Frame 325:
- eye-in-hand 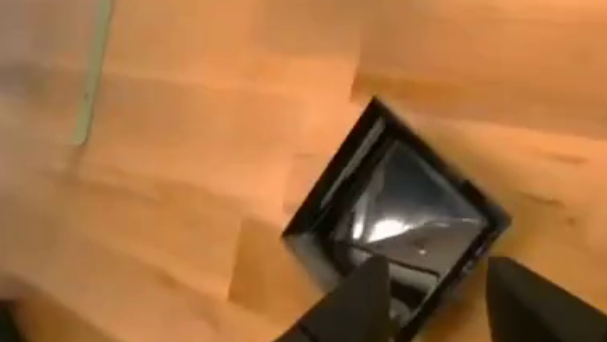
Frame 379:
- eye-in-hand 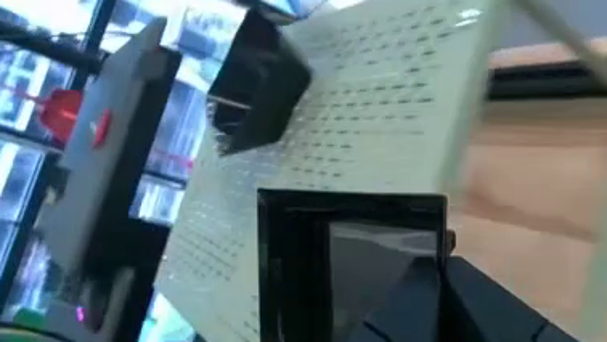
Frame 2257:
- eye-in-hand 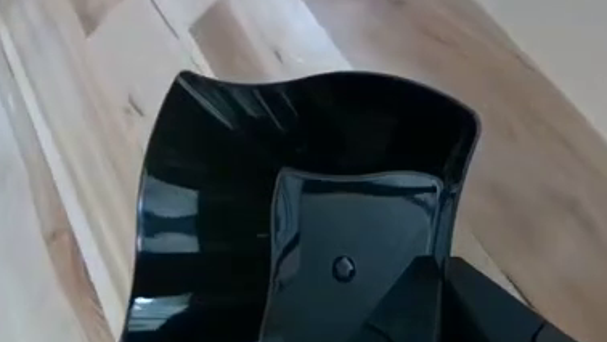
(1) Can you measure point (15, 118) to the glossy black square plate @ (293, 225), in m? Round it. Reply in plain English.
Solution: 0.19 meters
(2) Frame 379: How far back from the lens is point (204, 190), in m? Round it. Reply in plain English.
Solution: 0.44 meters, roughly.
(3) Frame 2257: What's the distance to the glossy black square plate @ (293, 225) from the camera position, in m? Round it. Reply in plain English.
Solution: Depth: 0.13 meters.
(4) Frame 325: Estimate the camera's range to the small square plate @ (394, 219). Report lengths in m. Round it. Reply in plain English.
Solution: Close to 0.17 meters.
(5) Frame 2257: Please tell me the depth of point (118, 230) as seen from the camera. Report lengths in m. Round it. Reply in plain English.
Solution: That's 0.22 meters.
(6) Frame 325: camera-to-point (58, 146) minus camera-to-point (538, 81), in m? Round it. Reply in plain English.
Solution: By about 0.20 meters.
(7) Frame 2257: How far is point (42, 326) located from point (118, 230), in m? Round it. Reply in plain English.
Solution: It's about 0.05 meters.
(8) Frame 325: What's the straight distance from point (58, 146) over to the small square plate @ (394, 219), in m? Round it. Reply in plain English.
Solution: About 0.25 meters apart.
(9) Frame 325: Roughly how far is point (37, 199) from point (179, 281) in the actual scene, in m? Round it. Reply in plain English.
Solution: 0.15 meters or so.
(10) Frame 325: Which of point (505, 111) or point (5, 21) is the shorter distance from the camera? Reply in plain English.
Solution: Should be point (505, 111).
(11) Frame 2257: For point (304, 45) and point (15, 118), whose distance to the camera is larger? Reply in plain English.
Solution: Point (15, 118), it's more distant.
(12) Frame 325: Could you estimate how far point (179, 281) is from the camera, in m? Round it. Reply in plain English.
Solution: Point (179, 281) sits about 0.25 meters away.
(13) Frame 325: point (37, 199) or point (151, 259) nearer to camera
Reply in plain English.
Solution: Pretty sure it's point (151, 259).
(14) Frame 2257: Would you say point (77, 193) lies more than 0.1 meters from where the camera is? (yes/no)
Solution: Yes
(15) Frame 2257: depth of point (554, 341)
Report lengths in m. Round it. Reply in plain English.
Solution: Point (554, 341) sits about 0.06 meters away.
